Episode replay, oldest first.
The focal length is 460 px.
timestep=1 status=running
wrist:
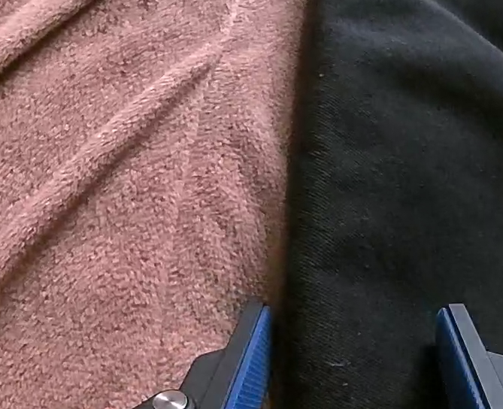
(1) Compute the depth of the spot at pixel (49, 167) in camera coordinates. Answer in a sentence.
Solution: It's about 10.7 cm away.
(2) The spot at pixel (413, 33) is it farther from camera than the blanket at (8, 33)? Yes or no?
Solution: yes
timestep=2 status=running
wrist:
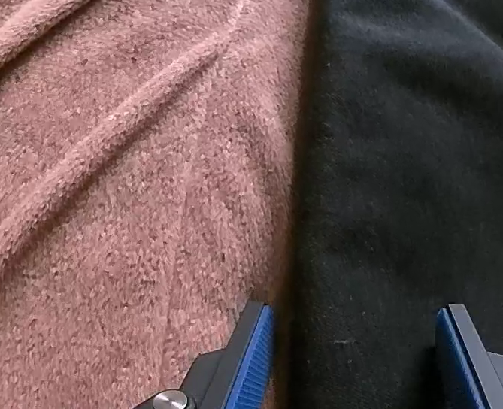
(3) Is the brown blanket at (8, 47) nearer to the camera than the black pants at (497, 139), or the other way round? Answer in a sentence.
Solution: The closer one is the brown blanket.
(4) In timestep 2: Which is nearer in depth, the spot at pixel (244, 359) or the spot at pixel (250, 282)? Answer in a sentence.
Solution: The spot at pixel (244, 359) is nearer.
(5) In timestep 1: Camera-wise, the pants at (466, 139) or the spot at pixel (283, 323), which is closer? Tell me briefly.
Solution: The spot at pixel (283, 323), by the look of it.
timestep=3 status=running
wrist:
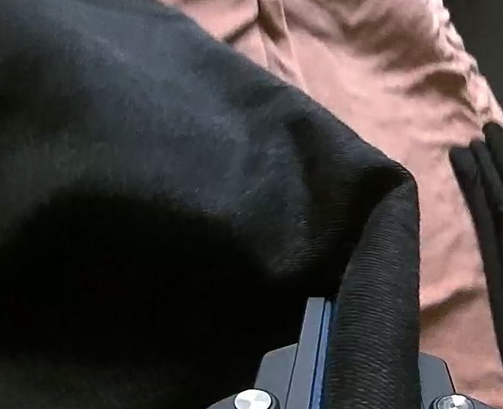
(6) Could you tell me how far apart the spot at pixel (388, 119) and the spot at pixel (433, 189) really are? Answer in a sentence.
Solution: That's roughly 8.1 cm.
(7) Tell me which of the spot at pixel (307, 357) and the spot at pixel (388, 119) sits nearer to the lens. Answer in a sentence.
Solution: The spot at pixel (307, 357) is closest.
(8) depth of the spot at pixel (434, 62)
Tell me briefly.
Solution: 51.6 cm or so.
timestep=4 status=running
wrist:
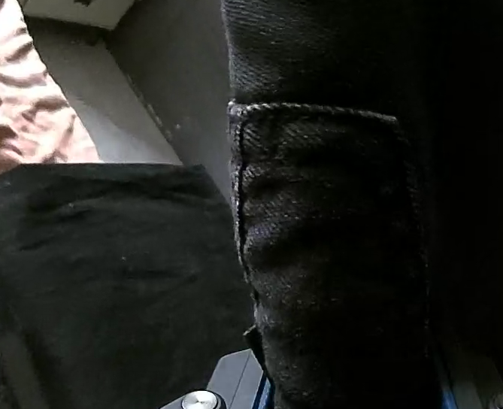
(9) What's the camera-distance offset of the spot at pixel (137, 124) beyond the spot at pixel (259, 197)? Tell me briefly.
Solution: 131.0 cm, approximately.
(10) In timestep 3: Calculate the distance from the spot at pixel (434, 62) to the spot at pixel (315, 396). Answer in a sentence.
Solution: It's about 52.5 cm.
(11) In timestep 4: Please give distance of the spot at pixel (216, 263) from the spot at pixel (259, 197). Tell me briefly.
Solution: Looks like 25.7 cm.
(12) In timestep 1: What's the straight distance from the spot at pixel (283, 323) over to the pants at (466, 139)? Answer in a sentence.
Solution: I'd say 9.0 cm.
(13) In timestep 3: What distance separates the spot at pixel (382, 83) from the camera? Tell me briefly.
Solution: Roughly 45.4 cm from the viewpoint.
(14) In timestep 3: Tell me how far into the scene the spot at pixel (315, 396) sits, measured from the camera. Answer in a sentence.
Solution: That's 8.5 cm.
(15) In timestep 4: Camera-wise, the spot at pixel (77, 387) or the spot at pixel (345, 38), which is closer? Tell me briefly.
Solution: the spot at pixel (345, 38)
